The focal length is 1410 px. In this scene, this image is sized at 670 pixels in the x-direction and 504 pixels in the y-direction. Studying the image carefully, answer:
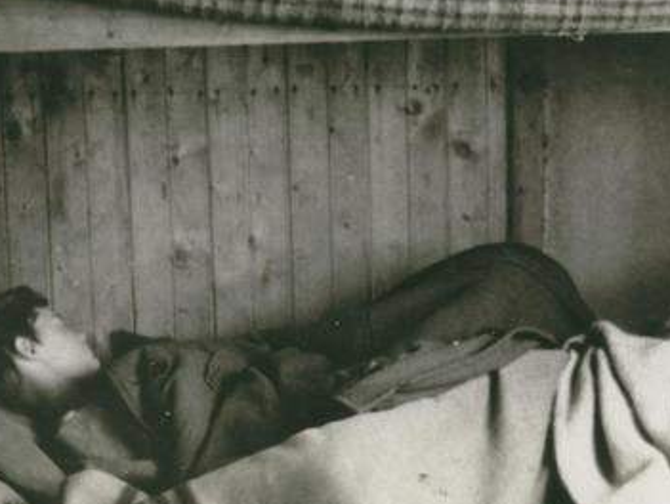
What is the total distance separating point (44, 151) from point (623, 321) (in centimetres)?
124

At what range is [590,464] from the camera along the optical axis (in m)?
2.18

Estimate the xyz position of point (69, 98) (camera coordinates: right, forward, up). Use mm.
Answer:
(-513, 2748, 298)

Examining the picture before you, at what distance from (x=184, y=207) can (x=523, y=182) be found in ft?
2.27

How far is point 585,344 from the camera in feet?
7.96

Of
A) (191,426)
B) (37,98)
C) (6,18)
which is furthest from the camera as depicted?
(37,98)

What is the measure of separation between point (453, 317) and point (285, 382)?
318mm

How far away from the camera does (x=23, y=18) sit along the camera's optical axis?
1.91 meters

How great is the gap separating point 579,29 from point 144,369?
96 cm

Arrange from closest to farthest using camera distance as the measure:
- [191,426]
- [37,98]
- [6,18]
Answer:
[6,18] → [191,426] → [37,98]

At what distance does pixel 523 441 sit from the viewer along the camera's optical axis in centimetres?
219

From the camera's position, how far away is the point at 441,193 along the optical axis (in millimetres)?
2875

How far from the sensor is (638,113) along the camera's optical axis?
2.89m

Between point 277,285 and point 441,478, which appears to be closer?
point 441,478

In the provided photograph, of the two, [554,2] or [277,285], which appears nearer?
[554,2]

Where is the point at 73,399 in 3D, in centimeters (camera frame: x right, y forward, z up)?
(-46, 251, -26)

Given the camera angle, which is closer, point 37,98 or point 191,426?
point 191,426

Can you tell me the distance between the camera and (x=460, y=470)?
215cm

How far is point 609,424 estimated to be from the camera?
2213 millimetres

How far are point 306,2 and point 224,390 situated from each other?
0.77 metres

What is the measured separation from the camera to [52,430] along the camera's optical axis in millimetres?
2464

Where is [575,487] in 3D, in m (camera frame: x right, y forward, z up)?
(0.37, 2.14, -0.36)

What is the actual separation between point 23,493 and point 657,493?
3.26 feet
